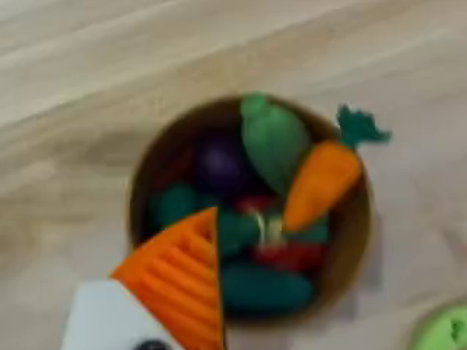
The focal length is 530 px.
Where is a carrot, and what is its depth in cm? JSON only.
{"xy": [329, 175], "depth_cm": 30.6}
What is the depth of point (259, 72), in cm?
41.2
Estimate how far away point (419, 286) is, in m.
0.41
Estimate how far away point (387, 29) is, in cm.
42.4
